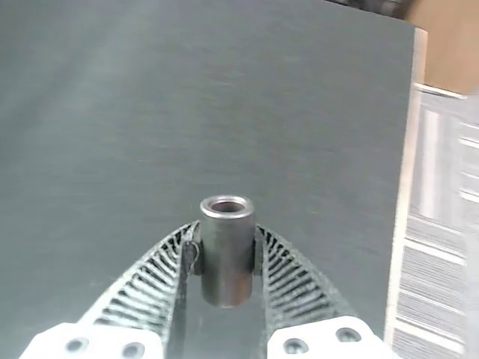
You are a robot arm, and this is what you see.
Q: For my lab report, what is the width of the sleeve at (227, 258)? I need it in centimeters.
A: 2.0 centimeters
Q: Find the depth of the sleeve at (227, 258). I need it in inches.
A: 4.7 inches
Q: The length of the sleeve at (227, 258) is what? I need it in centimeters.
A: 4.1 centimeters
